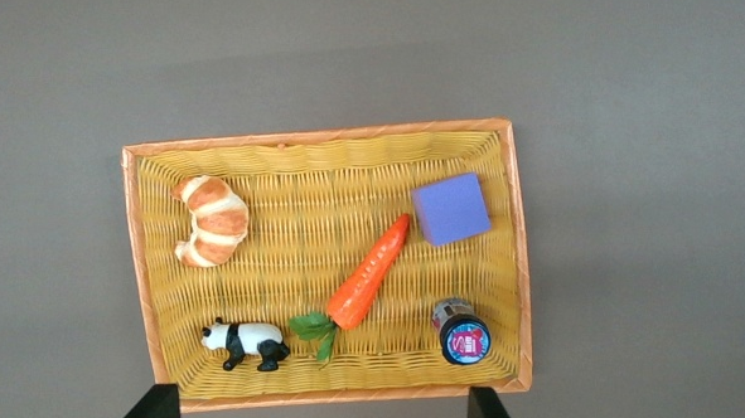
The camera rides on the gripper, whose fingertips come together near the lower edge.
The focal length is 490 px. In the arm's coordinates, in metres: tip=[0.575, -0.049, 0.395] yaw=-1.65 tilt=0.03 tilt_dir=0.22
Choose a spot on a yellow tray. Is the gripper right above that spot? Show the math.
Yellow tray: pixel (327, 135)
Spot straight below the gripper: (349, 265)
Gap right in the picture ≈ -0.018 m
Gap up in the picture ≈ 0.139 m
Picture right, in the arm's axes = (cos(yaw), sin(yaw)) = (cos(-1.65), sin(-1.65)) = (-0.079, -0.997)
Picture up, in the arm's axes = (-sin(yaw), cos(yaw)) = (0.997, -0.079)
Move = gap right * picture right + gap up * picture up = -0.018 * (-0.079, -0.997) + 0.139 * (0.997, -0.079) = (0.140, 0.007) m
Target = tip + move = (0.575, -0.049) + (0.140, 0.007) = (0.715, -0.042) m
Length of the move = sqrt(0.140^2 + 0.007^2) = 0.140 m
Lined up (within 0.02 m)? 0.140 >= 0.02, so no
